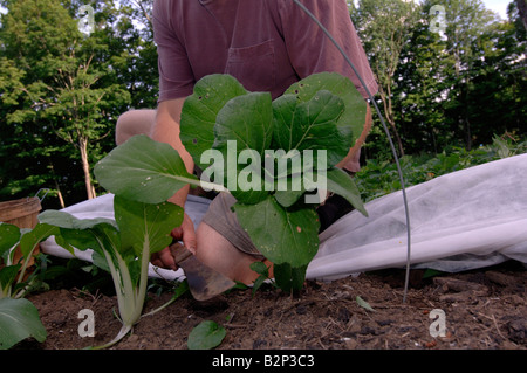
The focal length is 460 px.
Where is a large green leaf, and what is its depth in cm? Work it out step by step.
Location: (245, 144)
Endpoints: (243, 201), (246, 95)
Size in pixels = √((246 - 243)² + (201 - 95)²) = 106 px
Real size ≈ 15.0 cm
Depth = focal length · real size / size in pixels = 460 · 15.0 / 106 = 65.1 cm
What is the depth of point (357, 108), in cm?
71.6
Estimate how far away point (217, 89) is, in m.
0.693
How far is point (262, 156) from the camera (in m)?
0.700
